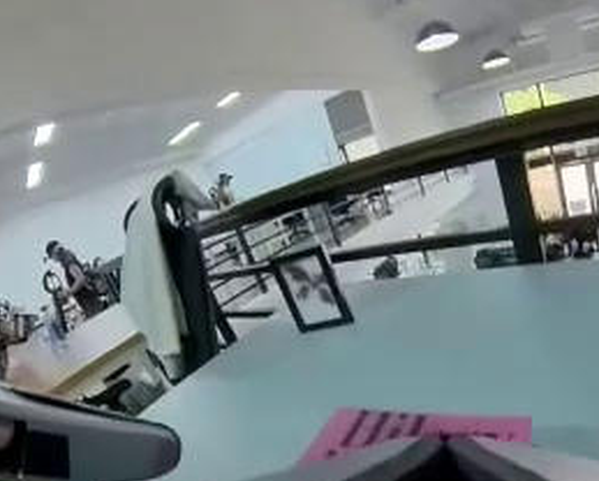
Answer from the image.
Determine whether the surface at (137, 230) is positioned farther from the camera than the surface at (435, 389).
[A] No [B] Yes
B
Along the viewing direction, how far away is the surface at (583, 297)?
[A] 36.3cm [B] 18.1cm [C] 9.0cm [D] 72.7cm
A
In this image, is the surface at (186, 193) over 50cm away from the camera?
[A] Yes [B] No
A
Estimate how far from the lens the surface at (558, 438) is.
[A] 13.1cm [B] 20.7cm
B
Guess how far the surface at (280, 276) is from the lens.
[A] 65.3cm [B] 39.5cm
A
